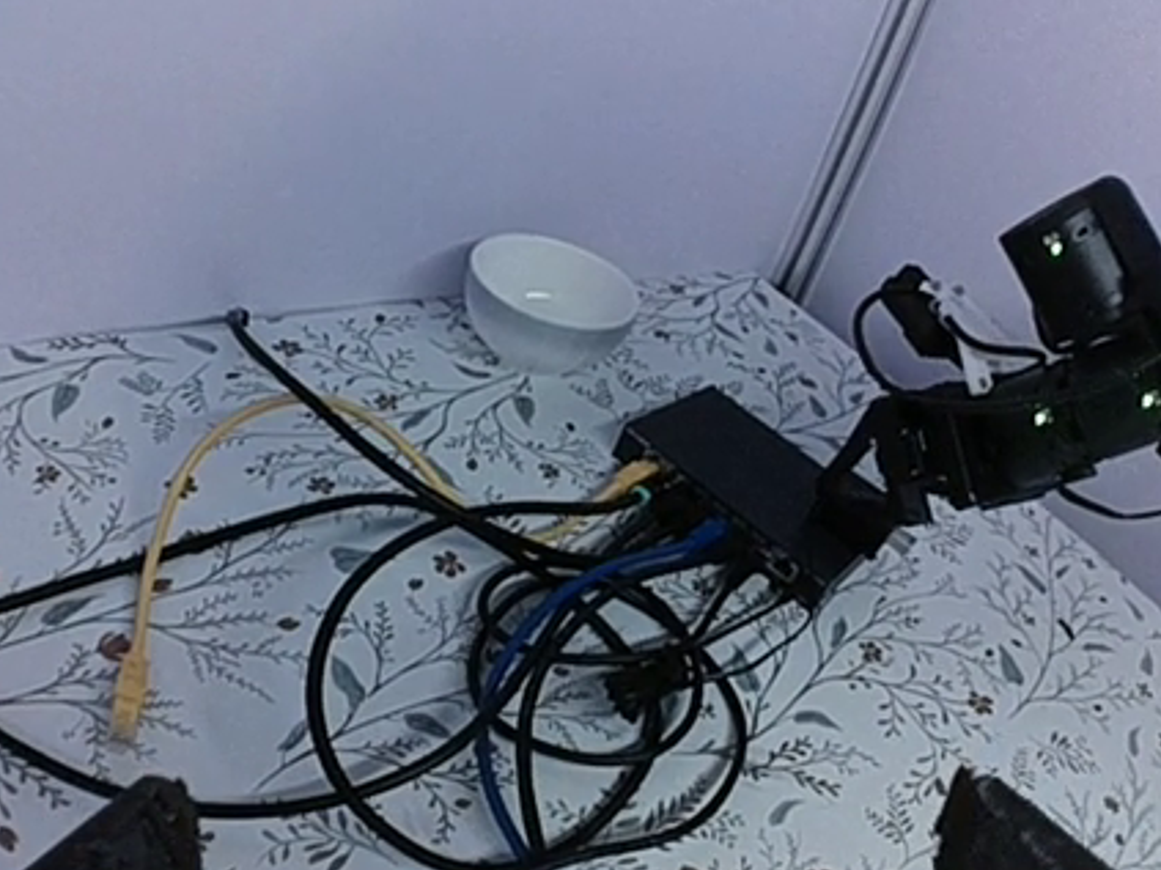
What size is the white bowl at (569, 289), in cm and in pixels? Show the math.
Real size ≈ 11.8 cm
Edges: (467, 303), (638, 303)
Apparent size = 638 − 467 = 171 px
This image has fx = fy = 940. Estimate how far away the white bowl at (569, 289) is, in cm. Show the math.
Distance = focal length × real size ÷ apparent size = 940 × 11.8 ÷ 171 = 64.9 cm
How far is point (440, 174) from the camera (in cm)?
61.5
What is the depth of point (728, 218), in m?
0.835
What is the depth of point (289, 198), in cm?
55.3
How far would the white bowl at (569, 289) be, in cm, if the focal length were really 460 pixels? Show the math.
Distance = focal length × real size ÷ apparent size = 460 × 11.8 ÷ 171 = 31.7 cm
